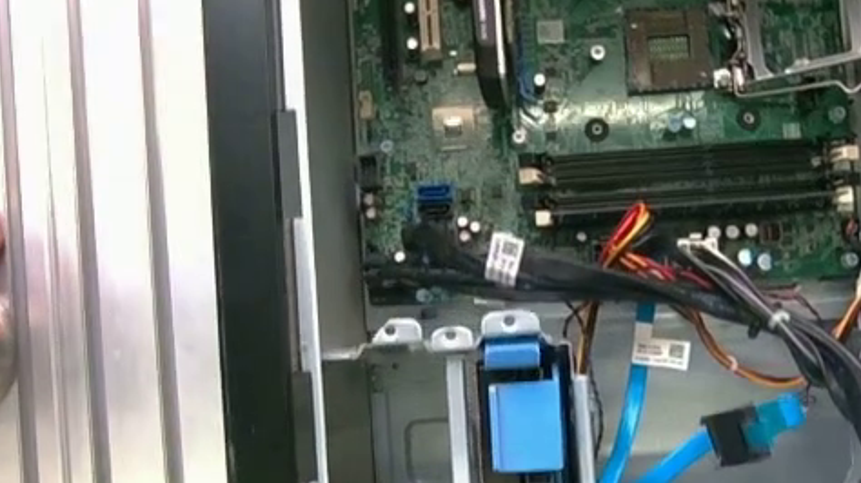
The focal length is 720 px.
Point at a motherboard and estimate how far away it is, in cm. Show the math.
Location: (591, 39)
Opposite edges: (356, 71), (849, 71)
Size in the image = 849 - 356 = 493 px
True size ~ 23.8 cm
Distance = focal length * true size / size in the image = 720 * 23.8 / 493 = 34.8 cm
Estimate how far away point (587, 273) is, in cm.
28.2
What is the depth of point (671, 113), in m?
0.356
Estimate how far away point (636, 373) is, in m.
0.316
